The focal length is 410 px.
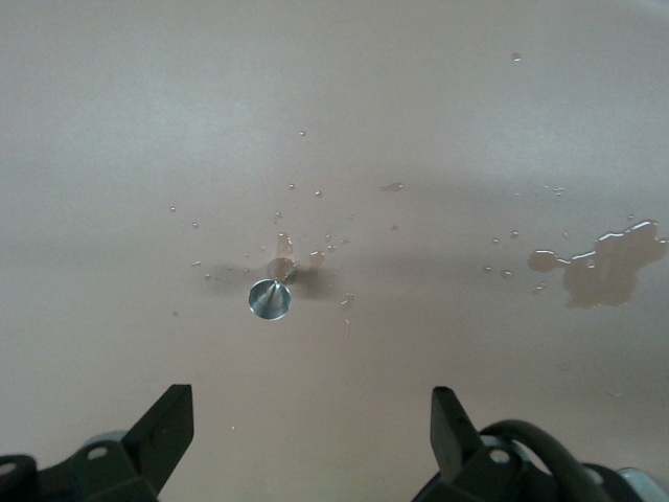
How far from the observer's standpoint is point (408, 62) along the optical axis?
50.3 centimetres

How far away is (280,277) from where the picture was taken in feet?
1.854

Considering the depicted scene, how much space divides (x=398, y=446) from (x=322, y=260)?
0.323 m

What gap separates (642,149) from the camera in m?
0.533

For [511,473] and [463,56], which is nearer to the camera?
[511,473]

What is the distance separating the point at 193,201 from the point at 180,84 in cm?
14.7

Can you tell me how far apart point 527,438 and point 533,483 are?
51 millimetres

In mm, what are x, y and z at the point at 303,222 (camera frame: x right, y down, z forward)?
(-46, -45, 548)

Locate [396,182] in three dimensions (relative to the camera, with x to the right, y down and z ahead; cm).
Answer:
(7.8, -9.7, 53.8)

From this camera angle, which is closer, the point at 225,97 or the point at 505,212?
the point at 225,97

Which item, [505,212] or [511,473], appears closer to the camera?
[511,473]

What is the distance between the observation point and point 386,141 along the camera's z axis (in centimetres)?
52.5

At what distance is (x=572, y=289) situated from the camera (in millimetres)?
578

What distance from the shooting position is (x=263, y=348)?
23.28 inches

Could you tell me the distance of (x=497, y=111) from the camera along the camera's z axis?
51.8cm

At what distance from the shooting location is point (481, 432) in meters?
0.207

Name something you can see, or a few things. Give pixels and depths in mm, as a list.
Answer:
- puddle (605, 267): 571 mm

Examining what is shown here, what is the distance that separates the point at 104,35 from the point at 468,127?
1.532ft
